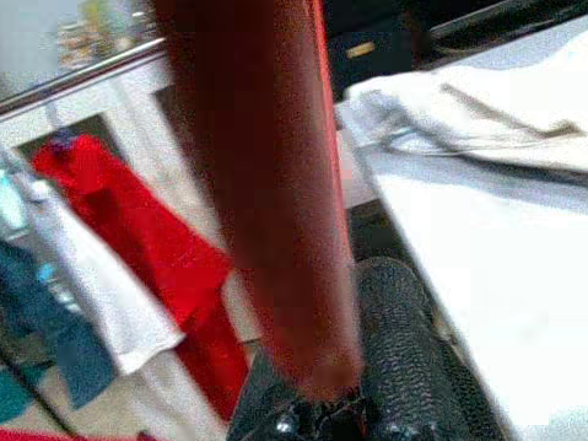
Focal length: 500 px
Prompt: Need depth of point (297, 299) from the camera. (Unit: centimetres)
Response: I'd estimate 6.5 centimetres.

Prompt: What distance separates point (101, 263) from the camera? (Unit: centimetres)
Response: Roughly 74.0 centimetres from the viewpoint.

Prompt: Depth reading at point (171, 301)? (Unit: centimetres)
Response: The camera is 76.5 centimetres from point (171, 301).

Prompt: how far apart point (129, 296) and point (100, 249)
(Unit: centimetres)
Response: About 8.2 centimetres apart.

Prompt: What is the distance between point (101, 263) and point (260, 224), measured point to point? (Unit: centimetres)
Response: My estimate is 73.5 centimetres.

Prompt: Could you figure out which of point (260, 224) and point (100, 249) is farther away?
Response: Point (100, 249).

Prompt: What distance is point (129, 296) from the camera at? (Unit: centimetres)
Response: That's 75.4 centimetres.

